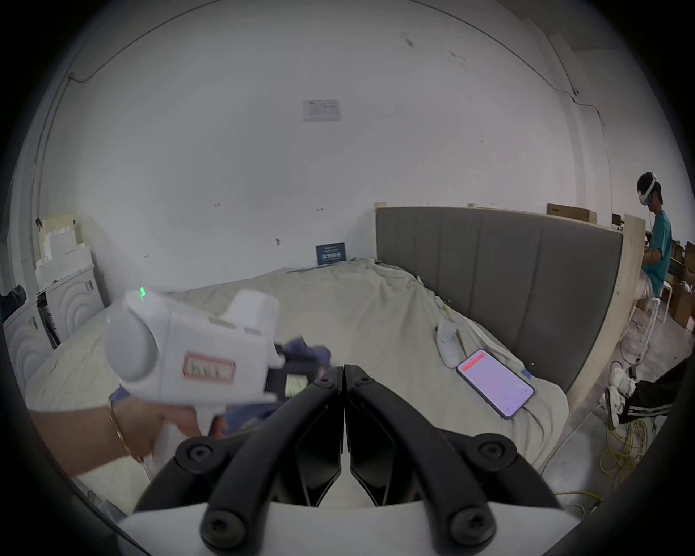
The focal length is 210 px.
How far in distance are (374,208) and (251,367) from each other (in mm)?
1229

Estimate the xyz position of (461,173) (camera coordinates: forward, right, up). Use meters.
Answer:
(1.276, 0.857, 0.795)

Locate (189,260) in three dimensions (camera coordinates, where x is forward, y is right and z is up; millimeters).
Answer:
(1039, -992, 116)

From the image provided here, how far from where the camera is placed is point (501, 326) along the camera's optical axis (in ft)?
1.192

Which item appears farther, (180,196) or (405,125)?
(405,125)

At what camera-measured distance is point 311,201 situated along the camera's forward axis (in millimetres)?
1133

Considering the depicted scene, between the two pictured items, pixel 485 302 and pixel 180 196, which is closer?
pixel 485 302

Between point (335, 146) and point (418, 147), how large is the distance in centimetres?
56.8

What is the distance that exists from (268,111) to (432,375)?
56.64 inches

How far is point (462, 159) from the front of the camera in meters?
1.242

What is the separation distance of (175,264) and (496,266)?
1.575 m

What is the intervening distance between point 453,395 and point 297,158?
1.259 m

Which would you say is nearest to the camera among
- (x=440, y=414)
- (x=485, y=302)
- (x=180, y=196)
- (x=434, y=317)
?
(x=440, y=414)

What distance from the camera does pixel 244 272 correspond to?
1154 millimetres

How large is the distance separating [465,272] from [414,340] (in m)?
0.221

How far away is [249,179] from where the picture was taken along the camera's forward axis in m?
1.006

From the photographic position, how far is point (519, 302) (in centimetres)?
31.4

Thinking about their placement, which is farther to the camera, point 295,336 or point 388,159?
point 388,159

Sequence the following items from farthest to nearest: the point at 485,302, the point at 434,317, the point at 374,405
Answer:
the point at 434,317 → the point at 485,302 → the point at 374,405

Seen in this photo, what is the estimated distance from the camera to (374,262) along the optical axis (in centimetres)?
100.2

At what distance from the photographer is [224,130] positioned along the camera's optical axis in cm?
86.3

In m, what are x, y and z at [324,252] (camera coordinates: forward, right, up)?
(1.237, -0.142, 0.159)

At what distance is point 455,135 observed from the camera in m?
1.170
